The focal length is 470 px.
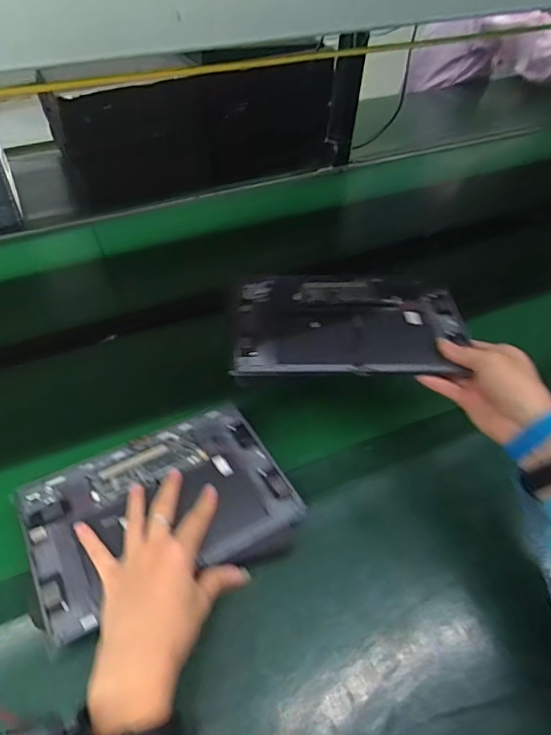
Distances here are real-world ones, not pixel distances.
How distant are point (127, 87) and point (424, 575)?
0.84 meters

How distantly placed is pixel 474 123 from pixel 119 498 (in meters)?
1.17

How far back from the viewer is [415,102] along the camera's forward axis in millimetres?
1255

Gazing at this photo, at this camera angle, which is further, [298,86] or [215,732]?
[298,86]

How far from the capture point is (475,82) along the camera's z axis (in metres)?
1.12

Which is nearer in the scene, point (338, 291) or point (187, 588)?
point (187, 588)

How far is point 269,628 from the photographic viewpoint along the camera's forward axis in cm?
41.5

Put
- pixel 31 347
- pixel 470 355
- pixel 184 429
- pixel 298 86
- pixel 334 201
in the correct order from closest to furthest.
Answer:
pixel 470 355, pixel 184 429, pixel 31 347, pixel 298 86, pixel 334 201

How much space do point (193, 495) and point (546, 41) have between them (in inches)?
42.37

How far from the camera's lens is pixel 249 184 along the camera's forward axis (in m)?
0.94

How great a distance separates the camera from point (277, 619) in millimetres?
422

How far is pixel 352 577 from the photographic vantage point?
45.5cm

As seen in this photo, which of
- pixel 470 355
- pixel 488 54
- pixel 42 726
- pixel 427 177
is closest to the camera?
pixel 42 726

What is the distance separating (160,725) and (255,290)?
1.402ft

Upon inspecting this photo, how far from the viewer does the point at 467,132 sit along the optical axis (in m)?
1.19

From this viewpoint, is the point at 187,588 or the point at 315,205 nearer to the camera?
the point at 187,588

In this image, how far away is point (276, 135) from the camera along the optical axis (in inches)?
35.25

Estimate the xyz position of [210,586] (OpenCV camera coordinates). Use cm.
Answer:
(-5.8, 19.1, 40.6)

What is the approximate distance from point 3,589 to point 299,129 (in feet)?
2.81

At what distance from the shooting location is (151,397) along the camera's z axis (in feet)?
2.24

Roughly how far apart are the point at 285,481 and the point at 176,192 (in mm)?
657

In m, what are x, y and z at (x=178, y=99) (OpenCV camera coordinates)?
(-0.171, -0.466, 0.825)

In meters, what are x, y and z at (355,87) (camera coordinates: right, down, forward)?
(0.134, -0.479, 0.834)
